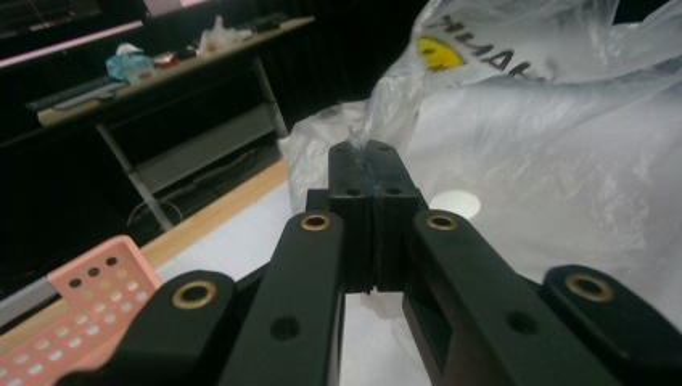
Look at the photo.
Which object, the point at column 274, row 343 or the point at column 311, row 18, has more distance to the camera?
the point at column 311, row 18

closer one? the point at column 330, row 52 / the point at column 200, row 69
the point at column 200, row 69

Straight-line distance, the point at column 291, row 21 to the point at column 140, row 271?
about 1356 mm

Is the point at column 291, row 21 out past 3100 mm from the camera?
no

